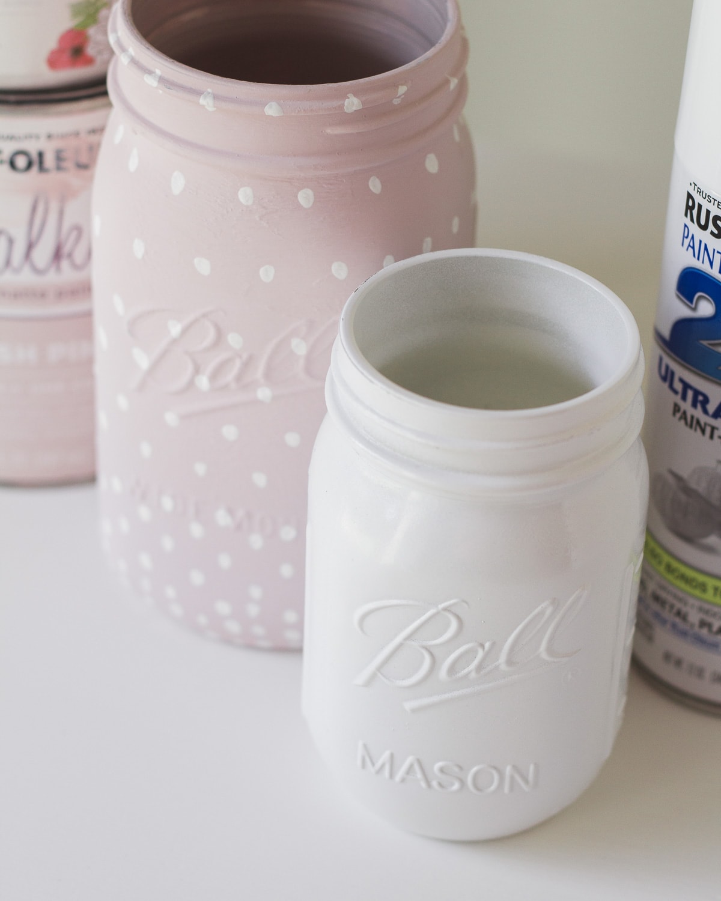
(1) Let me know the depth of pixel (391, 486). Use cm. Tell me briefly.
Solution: Roughly 44.7 centimetres from the viewpoint.
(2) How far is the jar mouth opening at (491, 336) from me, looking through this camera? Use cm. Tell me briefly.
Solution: Roughly 49.8 centimetres from the viewpoint.
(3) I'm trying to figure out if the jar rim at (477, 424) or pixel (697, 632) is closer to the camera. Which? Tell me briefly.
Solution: Pretty sure it's the jar rim at (477, 424).
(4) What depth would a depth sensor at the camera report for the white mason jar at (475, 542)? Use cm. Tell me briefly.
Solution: Maybe 44.2 centimetres.
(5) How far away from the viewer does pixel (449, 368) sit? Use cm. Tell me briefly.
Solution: Around 50.6 centimetres.
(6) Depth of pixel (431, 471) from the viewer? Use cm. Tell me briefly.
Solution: Maybe 43.6 centimetres.
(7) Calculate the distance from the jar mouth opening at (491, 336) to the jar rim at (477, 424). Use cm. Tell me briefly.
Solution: That's roughly 7.5 centimetres.
